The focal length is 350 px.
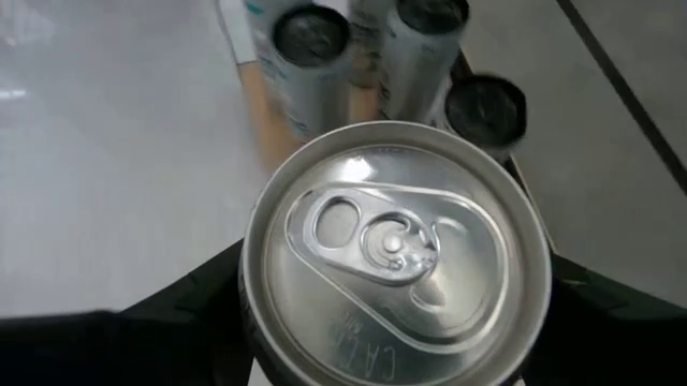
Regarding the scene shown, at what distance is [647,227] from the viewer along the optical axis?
3.979 ft

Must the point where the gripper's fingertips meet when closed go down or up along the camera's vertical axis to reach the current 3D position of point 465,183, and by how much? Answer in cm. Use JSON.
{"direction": "up", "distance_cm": 2.1}

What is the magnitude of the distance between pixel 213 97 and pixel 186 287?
444mm

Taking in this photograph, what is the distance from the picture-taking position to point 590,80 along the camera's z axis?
1.429 m

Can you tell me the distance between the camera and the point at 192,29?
507 mm

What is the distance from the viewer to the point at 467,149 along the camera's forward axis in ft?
0.251

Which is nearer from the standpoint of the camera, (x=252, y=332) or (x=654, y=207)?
(x=252, y=332)

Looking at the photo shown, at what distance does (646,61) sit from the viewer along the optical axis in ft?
4.940

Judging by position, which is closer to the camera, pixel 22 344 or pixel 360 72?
pixel 22 344

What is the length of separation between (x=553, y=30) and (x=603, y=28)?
258 millimetres

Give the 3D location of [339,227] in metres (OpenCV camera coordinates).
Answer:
(-0.001, 0.007, 0.070)

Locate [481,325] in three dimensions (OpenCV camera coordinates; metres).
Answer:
(0.024, 0.023, 0.062)

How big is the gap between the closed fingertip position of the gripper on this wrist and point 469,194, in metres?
0.043

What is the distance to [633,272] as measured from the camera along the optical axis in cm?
114.5

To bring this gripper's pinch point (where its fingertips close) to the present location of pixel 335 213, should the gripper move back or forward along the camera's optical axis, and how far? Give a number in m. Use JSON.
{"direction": "back", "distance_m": 0.038}

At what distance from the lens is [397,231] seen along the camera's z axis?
69 mm

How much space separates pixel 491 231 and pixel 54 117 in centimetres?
55.3

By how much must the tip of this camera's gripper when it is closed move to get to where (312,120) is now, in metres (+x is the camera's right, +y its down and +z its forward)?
(-0.035, -0.076, 0.167)

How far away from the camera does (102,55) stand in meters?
0.482

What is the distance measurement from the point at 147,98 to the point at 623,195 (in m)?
1.492

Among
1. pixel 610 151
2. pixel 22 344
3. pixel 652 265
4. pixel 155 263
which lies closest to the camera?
pixel 22 344

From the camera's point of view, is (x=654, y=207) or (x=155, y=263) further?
(x=654, y=207)

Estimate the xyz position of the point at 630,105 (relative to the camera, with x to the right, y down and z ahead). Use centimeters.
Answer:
(115.2, -35.3, 139.6)

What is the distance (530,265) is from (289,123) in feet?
0.893

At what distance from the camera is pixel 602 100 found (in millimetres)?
1398

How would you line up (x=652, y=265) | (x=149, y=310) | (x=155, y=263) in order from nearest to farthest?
1. (x=149, y=310)
2. (x=155, y=263)
3. (x=652, y=265)
